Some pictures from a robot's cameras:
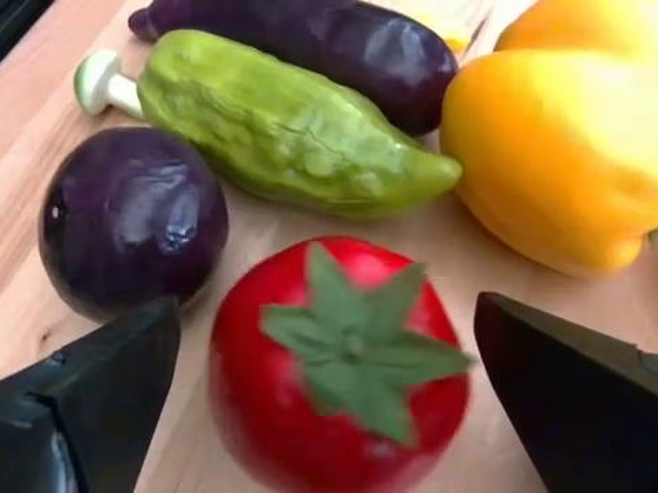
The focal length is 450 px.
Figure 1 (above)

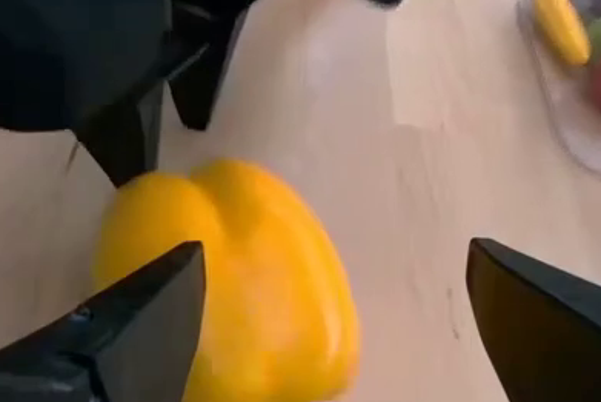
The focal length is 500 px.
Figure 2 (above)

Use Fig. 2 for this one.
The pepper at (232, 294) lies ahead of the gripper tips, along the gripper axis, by 13 mm.
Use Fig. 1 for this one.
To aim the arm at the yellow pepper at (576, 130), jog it 65 mm right and 44 mm up.
